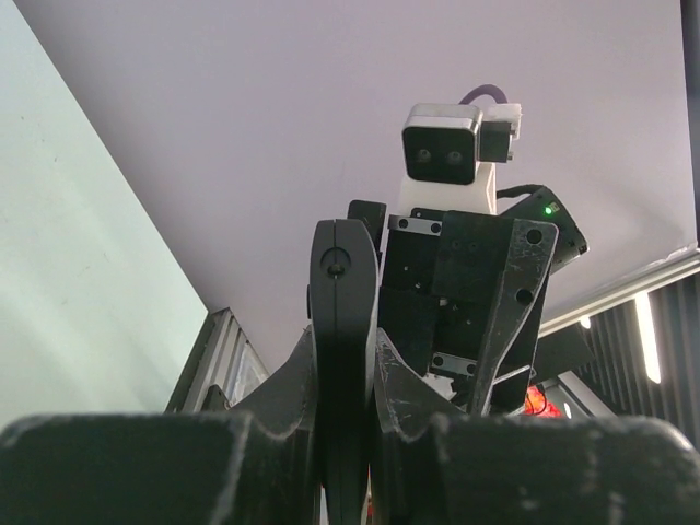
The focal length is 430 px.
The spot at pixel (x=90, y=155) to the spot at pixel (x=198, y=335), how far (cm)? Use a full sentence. The 3D distance between the spot at pixel (x=90, y=155) and the spot at pixel (x=198, y=335) comes to 29.0 centimeters.
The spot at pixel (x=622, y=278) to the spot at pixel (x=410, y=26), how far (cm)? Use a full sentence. The 3D distance between the spot at pixel (x=622, y=278) and the spot at pixel (x=410, y=26) comes to 64.6 centimeters.
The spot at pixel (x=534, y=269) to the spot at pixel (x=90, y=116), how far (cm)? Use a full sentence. The 3D distance between the spot at pixel (x=534, y=269) and the spot at pixel (x=90, y=116) comes to 68.7 centimeters.
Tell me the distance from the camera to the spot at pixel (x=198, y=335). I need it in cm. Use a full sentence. The spot at pixel (x=198, y=335) lies at roughly 65.3 centimeters from the camera.
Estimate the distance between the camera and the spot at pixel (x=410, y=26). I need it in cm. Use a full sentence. In this image, the depth of the spot at pixel (x=410, y=26) is roughly 64.3 centimeters.
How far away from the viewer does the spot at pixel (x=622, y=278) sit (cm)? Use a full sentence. In this image, the depth of the spot at pixel (x=622, y=278) is roughly 86.8 centimeters.
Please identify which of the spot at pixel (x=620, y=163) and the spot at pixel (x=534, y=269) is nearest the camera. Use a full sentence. Looking at the spot at pixel (x=620, y=163) and the spot at pixel (x=534, y=269), the camera sits closer to the spot at pixel (x=534, y=269).
